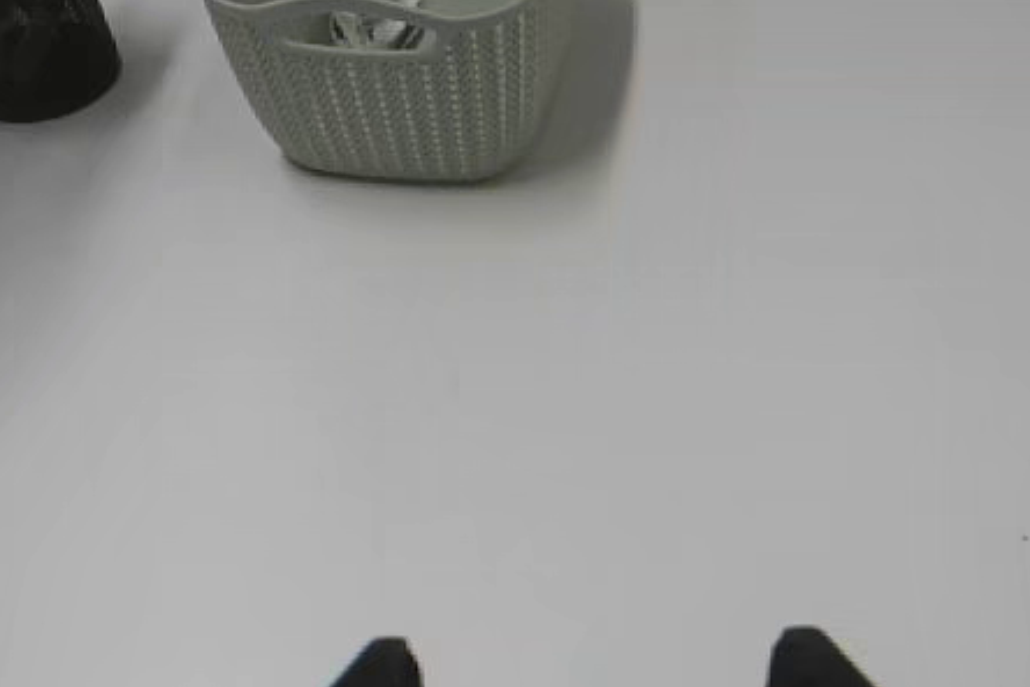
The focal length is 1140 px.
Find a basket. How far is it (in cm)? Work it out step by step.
Pixel: (439, 110)
Edge pixels: (237, 75), (555, 75)
Span in the image = 555 - 237 = 318 px
Actual span ~ 13.8 cm
Distance from the camera = focal length * actual span / span in the image = 1140 * 13.8 / 318 = 49.5 cm
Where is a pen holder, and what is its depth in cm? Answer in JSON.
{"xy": [22, 38], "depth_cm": 53.9}
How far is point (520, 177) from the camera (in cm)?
52.7
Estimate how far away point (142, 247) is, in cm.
50.2
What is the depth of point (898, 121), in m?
0.549
